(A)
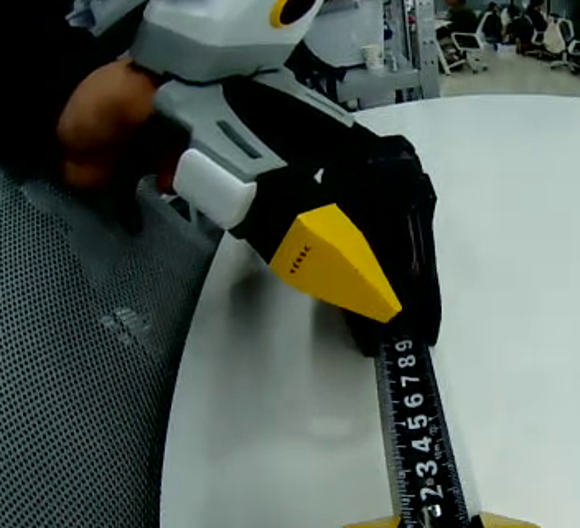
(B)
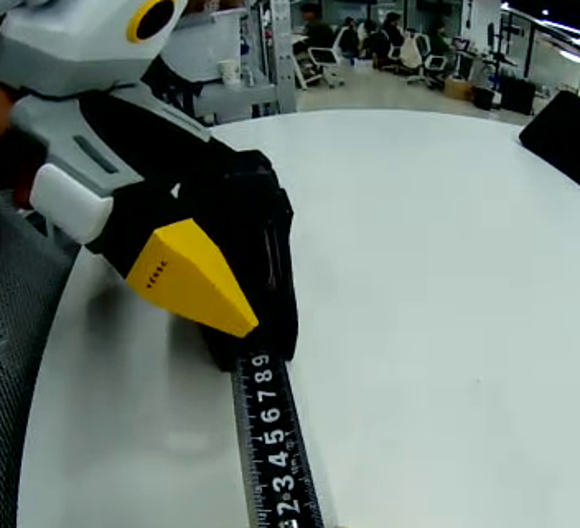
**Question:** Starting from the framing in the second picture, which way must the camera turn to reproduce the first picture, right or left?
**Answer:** Left

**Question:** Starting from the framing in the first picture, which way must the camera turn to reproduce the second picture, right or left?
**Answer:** Right

